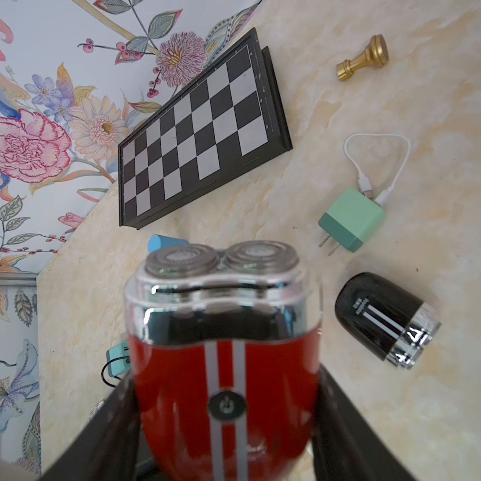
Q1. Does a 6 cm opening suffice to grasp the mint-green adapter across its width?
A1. yes

